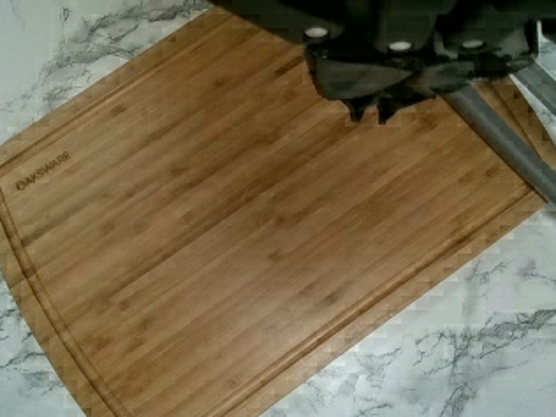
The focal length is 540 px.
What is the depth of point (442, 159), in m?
0.428
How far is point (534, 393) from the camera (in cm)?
40.8
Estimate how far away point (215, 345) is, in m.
0.411
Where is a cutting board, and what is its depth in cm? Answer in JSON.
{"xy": [247, 236], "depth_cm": 42.4}
